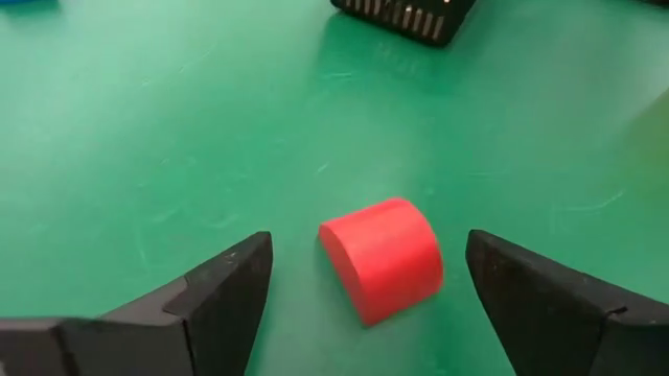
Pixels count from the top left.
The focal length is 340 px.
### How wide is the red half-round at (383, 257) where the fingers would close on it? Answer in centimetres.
3

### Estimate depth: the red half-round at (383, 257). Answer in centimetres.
10

